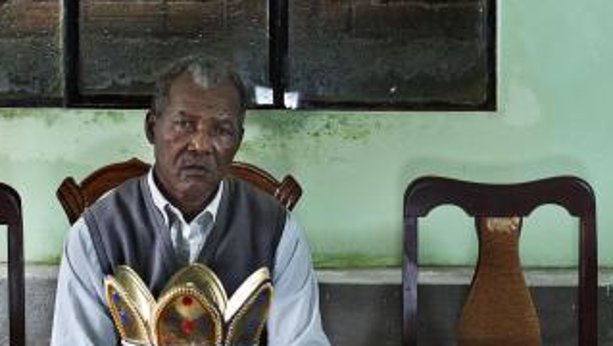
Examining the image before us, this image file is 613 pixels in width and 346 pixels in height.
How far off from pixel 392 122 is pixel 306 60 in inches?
10.6

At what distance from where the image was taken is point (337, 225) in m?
3.02

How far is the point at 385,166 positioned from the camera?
3026 mm

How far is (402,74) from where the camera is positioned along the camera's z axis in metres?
3.06

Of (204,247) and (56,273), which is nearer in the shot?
(204,247)

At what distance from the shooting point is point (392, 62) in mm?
3055

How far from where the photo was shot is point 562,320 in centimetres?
296

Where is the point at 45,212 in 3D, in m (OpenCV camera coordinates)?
(-0.66, 0.10, 2.94)

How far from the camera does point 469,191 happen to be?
243 centimetres

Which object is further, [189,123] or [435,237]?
[435,237]

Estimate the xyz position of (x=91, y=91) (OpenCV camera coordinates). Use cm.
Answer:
(-55, -21, 299)

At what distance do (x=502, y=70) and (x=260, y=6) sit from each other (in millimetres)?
633

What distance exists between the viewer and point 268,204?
229 cm

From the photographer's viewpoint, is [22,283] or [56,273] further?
[56,273]

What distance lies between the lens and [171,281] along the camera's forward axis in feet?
5.02

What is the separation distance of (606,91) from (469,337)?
92cm

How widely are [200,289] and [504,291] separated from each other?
3.54ft

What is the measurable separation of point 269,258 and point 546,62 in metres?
1.13

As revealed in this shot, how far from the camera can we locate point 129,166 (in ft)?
8.39

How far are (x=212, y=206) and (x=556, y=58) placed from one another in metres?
1.20

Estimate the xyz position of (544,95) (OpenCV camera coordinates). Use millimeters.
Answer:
(599, -197, 3043)
